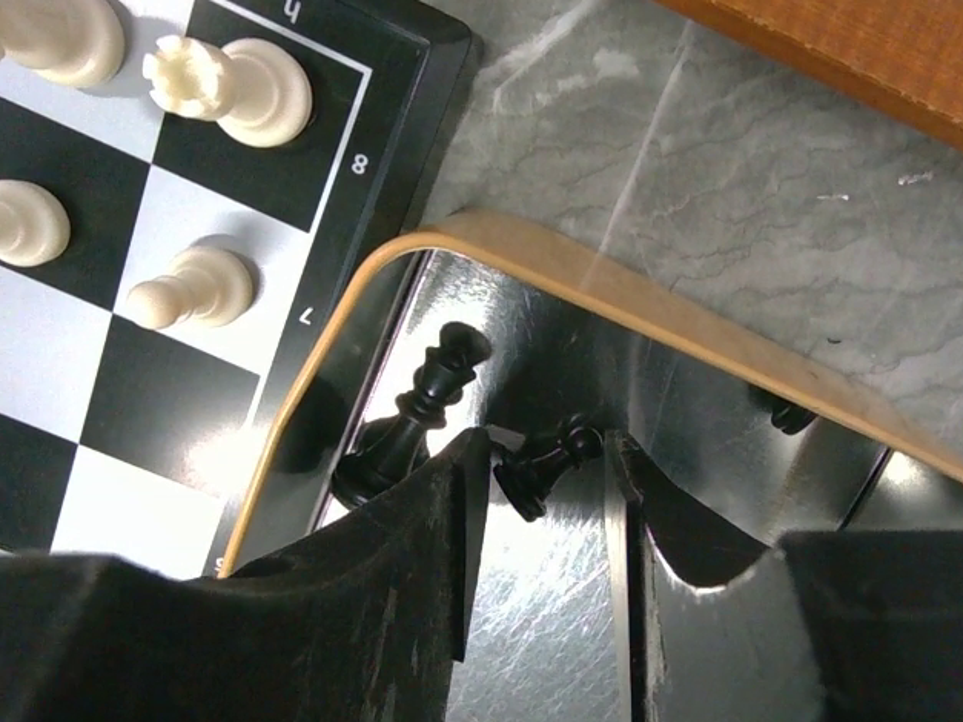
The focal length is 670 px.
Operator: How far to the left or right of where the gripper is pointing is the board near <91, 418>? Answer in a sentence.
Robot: I need to move sideways to line up with the board near <91, 418>, and the move is 9.6 centimeters to the left.
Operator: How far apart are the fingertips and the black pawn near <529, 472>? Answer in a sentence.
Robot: The black pawn near <529, 472> is located 0.7 centimeters from the end effector's fingertips.
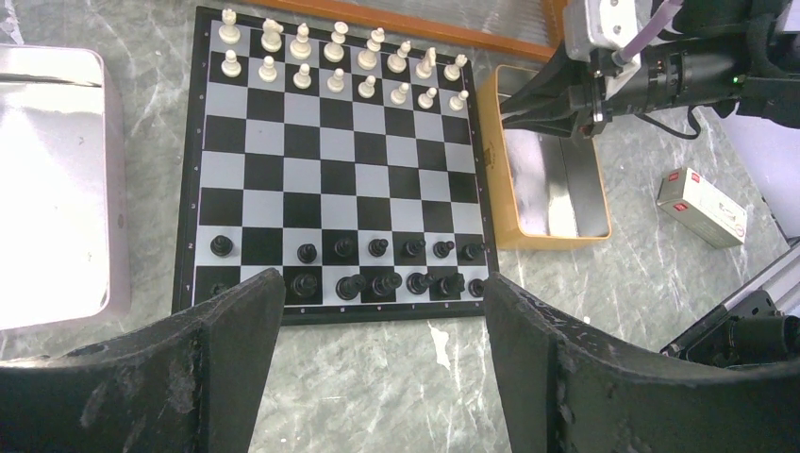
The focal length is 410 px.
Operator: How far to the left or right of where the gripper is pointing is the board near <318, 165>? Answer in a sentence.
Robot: I need to move sideways to line up with the board near <318, 165>, and the move is 6.7 centimeters to the left.
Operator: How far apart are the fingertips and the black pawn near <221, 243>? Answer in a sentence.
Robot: The black pawn near <221, 243> is located 20.4 centimeters from the end effector's fingertips.
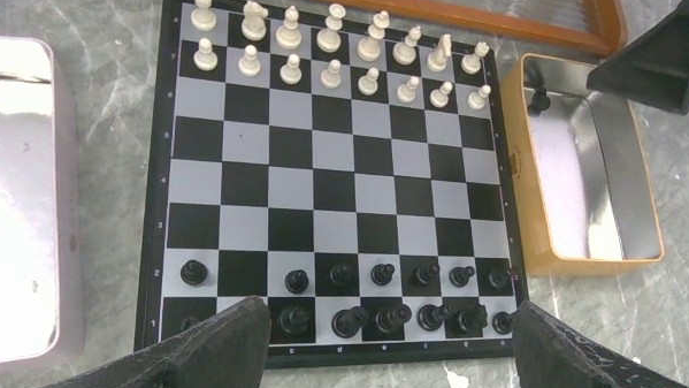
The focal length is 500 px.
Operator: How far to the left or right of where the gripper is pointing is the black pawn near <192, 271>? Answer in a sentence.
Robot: I need to move sideways to line up with the black pawn near <192, 271>, and the move is 13.2 centimeters to the left.
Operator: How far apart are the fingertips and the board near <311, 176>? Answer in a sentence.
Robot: The board near <311, 176> is located 23.6 centimeters from the end effector's fingertips.
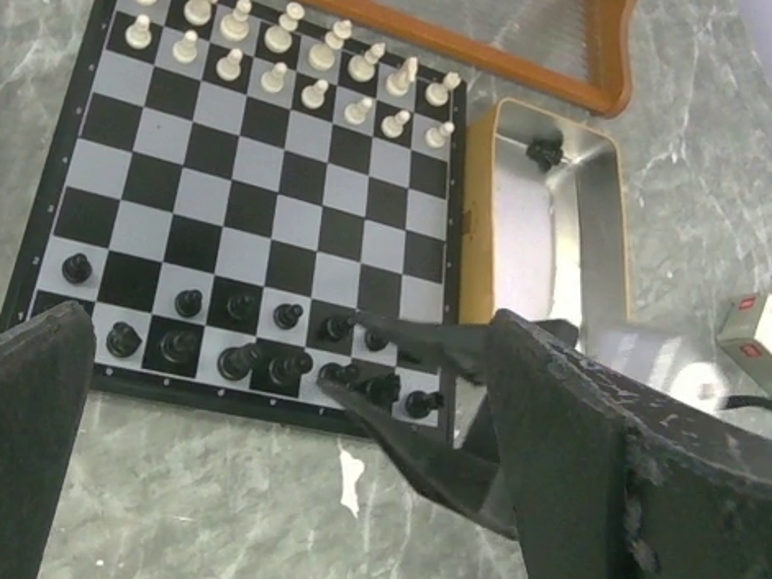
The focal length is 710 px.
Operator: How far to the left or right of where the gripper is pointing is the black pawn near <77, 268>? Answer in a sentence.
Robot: I need to move sideways to line up with the black pawn near <77, 268>, and the move is 12.5 centimeters to the left.
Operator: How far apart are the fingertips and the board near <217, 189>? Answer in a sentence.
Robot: The board near <217, 189> is located 30.3 centimeters from the end effector's fingertips.
